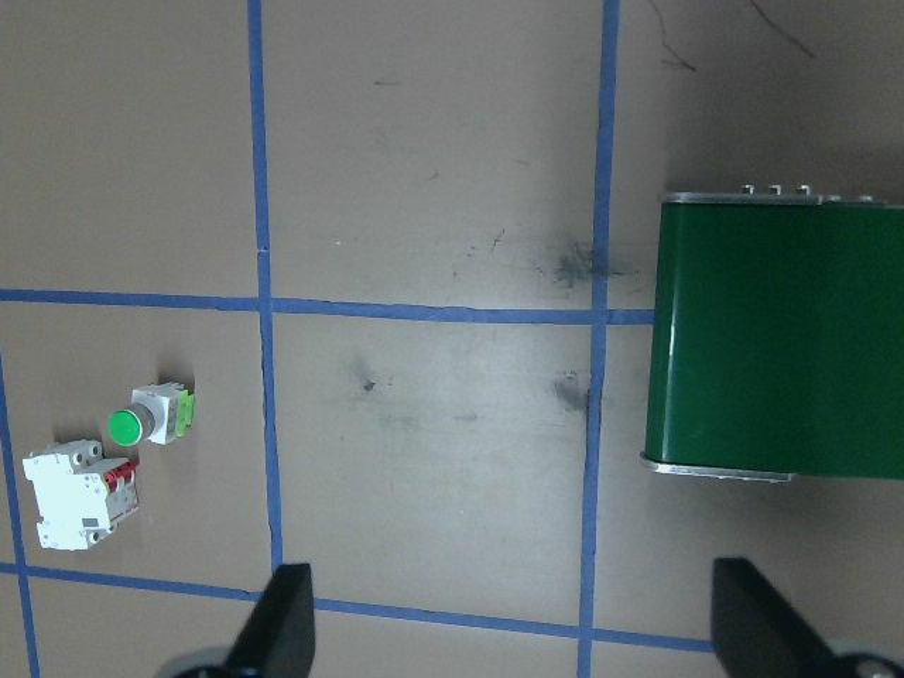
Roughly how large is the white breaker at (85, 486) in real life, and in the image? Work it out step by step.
Real size ~ 8.1 cm
Edge pixels: (75, 441), (97, 541)
Apparent size = sqrt((97 - 75)**2 + (541 - 441)**2) = 102 px
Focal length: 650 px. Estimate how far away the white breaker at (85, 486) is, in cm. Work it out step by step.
Distance = focal length * real size / apparent size = 650 * 8.1 / 102 = 51.6 cm
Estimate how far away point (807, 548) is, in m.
0.450
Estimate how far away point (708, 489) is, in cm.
45.4
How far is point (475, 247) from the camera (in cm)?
45.3
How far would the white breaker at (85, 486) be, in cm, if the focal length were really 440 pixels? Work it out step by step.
Distance = focal length * real size / apparent size = 440 * 8.1 / 102 = 34.9 cm
